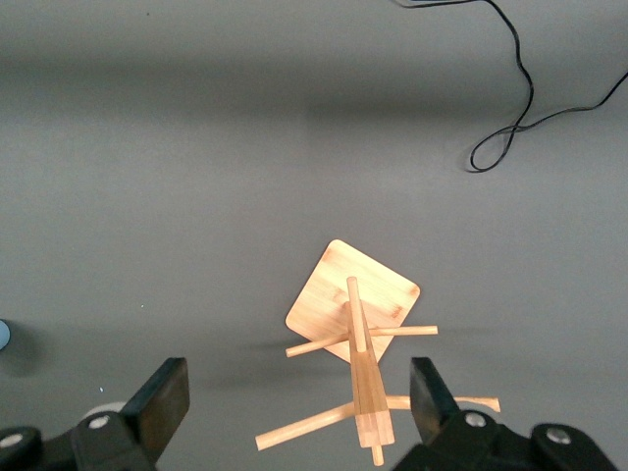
what is distance of the peg rack located at (x=358, y=318) to the camera

37.3 cm.

Find the distance between pixel (x=203, y=198) and the camera.

61.5 cm.

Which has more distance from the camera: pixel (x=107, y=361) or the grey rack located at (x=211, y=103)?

No grey rack in view.

